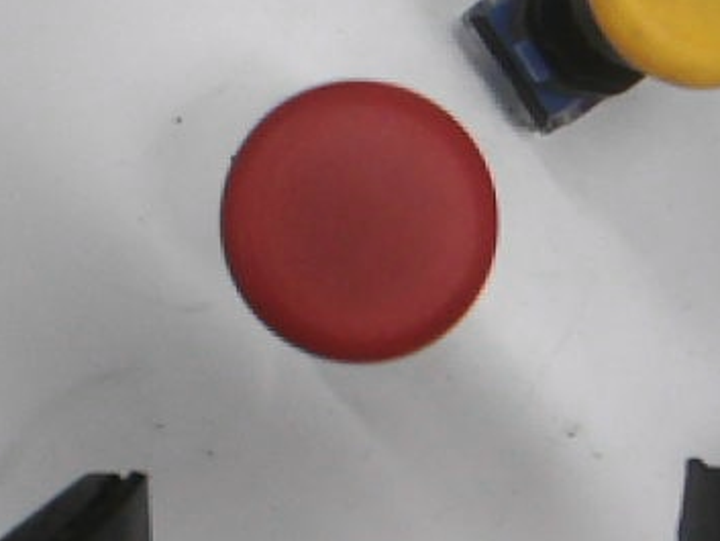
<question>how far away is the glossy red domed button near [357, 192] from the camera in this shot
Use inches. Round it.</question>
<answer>5 inches.</answer>
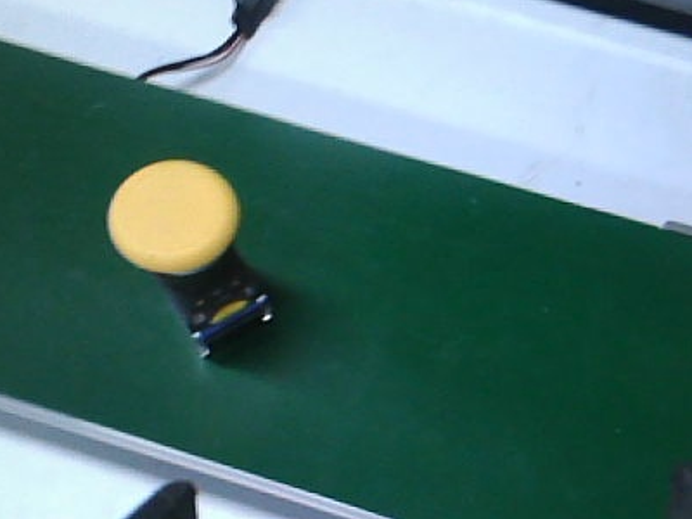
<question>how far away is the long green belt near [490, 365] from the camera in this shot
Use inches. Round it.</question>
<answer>13 inches.</answer>
